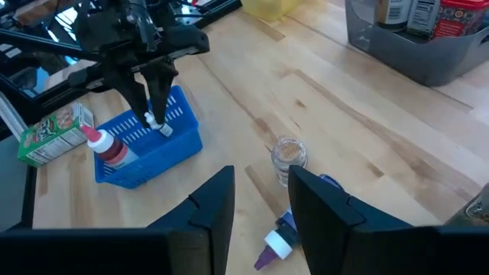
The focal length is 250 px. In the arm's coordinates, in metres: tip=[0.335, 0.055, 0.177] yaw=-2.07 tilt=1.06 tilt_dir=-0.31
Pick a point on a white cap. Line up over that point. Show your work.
White cap: pixel (276, 241)
Where the gripper would land: (313, 265)
Gap right in the picture ≈ -0.031 m
Gap up in the picture ≈ 0.019 m
Picture right, in the arm's axes = (cos(yaw), sin(yaw)) = (cos(-2.07), sin(-2.07)) = (-0.479, -0.878)
Picture up, in the arm's axes = (-sin(yaw), cos(yaw)) = (0.878, -0.479)
Move = gap right · picture right + gap up · picture up = -0.031 · (-0.479, -0.878) + 0.019 · (0.878, -0.479) = (0.032, 0.018) m
Goal = tip + move = (0.335, 0.055) + (0.032, 0.018) = (0.367, 0.073) m
Distance to move = √(0.032² + 0.018²) = 0.037 m
Already lined up (within 0.02 m)? 0.037 ≥ 0.02, so no
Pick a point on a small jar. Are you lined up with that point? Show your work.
Small jar: pixel (289, 155)
Where the gripper would land: (313, 265)
Gap right in the picture ≈ -0.003 m
Gap up in the picture ≈ 0.097 m
Picture right, in the arm's axes = (cos(yaw), sin(yaw)) = (cos(-2.07), sin(-2.07)) = (-0.479, -0.878)
Picture up, in the arm's axes = (-sin(yaw), cos(yaw)) = (0.878, -0.479)
Move = gap right · picture right + gap up · picture up = -0.003 · (-0.479, -0.878) + 0.097 · (0.878, -0.479) = (0.087, -0.044) m
Goal = tip + move = (0.335, 0.055) + (0.087, -0.044) = (0.422, 0.011) m
Distance to move = √(0.087² + (-0.044)²) = 0.097 m
Lined up (within 0.02 m)? 0.097 ≥ 0.02, so no
